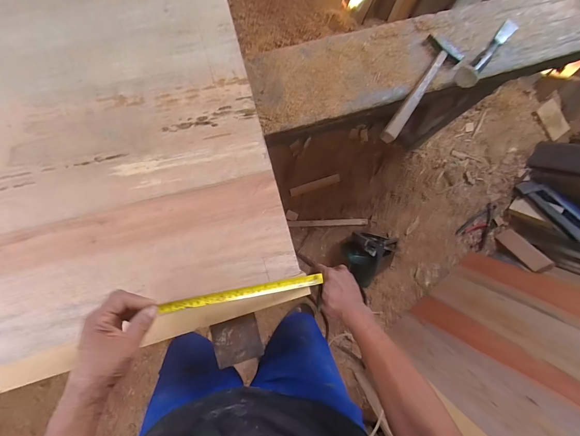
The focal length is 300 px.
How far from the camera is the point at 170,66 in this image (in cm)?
54.1

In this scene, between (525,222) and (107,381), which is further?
(525,222)

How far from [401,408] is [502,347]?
831 millimetres

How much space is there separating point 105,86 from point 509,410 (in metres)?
1.242

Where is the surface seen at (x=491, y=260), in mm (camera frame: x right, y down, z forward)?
(857, 181, 1273)

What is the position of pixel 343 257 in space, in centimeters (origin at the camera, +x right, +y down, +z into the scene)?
(22.0, 16.0, 123.0)

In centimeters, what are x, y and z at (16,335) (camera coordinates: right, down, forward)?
(-42.5, 18.2, 46.4)

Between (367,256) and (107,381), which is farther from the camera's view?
(367,256)

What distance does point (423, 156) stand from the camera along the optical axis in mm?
1242

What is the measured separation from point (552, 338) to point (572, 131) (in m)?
0.871

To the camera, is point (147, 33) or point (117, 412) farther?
point (117, 412)

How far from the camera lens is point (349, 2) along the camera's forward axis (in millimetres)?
1049

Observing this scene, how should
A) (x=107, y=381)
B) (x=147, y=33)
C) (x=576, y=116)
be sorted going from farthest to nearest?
(x=576, y=116)
(x=147, y=33)
(x=107, y=381)

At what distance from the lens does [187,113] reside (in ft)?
1.780

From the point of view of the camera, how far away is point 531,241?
4.044 feet

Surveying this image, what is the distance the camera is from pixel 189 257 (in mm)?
519

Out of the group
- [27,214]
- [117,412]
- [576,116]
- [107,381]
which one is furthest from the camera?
[576,116]

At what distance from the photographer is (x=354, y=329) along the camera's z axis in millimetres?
506

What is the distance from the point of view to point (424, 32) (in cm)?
67.9

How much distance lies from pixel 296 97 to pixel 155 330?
1.680 ft

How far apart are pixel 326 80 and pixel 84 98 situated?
45.5cm

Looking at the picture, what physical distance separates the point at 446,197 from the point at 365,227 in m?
0.372

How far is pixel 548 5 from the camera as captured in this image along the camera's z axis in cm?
72.0
